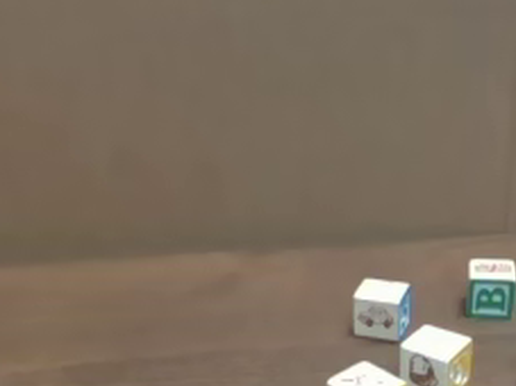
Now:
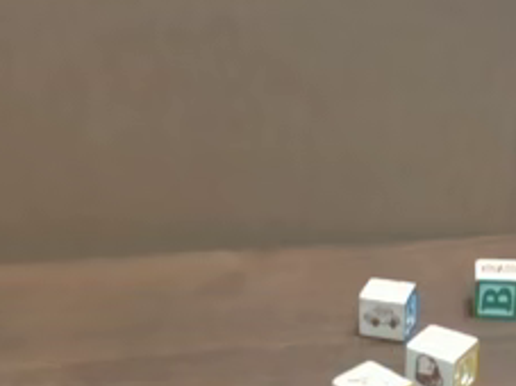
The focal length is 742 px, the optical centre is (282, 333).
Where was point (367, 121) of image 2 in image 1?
[360, 121]
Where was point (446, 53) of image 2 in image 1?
[439, 53]
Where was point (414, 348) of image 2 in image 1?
[408, 348]
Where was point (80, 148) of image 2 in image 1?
[74, 150]
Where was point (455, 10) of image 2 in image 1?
[448, 10]
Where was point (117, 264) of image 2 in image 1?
[111, 266]
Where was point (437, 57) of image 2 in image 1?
[430, 58]
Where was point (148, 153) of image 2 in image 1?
[142, 154]
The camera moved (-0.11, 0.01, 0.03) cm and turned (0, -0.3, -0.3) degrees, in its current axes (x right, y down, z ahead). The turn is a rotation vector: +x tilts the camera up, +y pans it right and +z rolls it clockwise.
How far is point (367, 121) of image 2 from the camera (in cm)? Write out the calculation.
Same point in image 1: (360, 121)
Lens distortion: small
Without the rotation = (360, 121) rotated by (0, 0.3, 0.3) degrees = (365, 121)
Disparity in x = 365 - 367 = -2 px, too small to triangulate
Depth by eye ~ 59.3 cm
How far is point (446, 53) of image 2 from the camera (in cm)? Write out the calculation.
Same point in image 1: (439, 53)
Lens distortion: small
Without the rotation = (439, 53) rotated by (0, 0.3, 0.3) degrees = (445, 54)
Disparity in x = 445 - 446 = -1 px, too small to triangulate
Depth by eye ~ 56.2 cm
